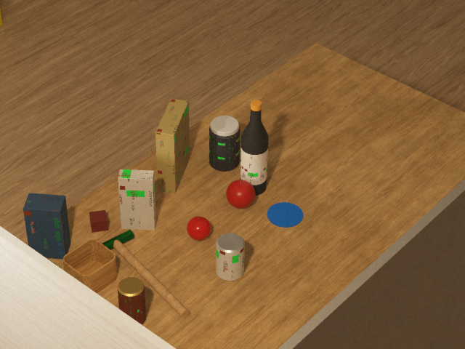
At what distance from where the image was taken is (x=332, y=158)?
325.3cm

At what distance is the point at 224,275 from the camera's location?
9.324 ft

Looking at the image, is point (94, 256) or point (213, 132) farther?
point (213, 132)

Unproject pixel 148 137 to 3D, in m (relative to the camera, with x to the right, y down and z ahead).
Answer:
(-0.339, -0.151, 4.388)

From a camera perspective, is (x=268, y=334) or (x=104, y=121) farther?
(x=104, y=121)

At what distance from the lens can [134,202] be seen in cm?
293.7

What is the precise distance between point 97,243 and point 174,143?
35.9cm

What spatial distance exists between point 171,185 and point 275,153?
357mm

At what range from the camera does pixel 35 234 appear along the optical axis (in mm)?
2857

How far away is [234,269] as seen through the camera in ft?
9.269

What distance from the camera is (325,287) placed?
284.2cm

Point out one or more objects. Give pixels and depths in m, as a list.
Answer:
- block (99, 221): 2.969 m
- hammer (144, 271): 2.842 m

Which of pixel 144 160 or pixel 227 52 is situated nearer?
pixel 144 160

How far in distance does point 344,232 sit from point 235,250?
14.73 inches

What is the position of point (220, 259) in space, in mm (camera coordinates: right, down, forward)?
(-31, 221, 2815)

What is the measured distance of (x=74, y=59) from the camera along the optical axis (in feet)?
15.752

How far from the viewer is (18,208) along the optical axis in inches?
159.39

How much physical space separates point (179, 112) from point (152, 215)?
0.310m
